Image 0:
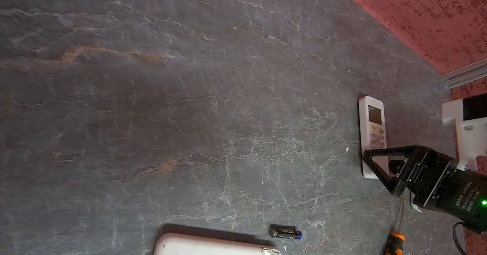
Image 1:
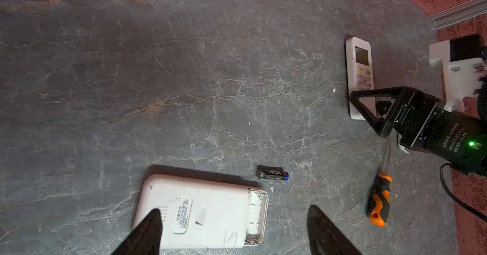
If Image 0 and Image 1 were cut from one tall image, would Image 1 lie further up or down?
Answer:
down
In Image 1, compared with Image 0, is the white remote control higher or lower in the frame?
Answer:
higher
